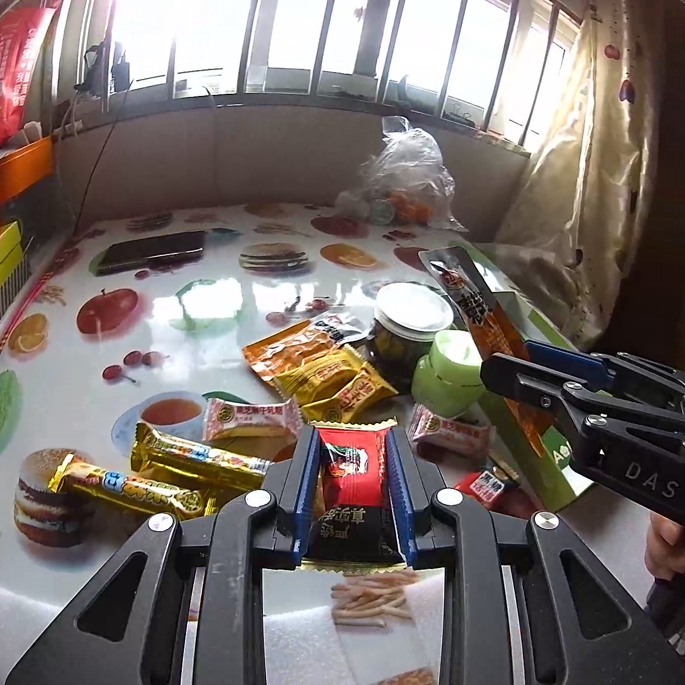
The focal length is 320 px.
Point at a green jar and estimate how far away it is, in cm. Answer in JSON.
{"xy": [446, 379], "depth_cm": 23.1}
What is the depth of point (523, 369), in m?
0.12
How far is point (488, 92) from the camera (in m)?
0.54
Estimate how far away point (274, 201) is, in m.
0.58
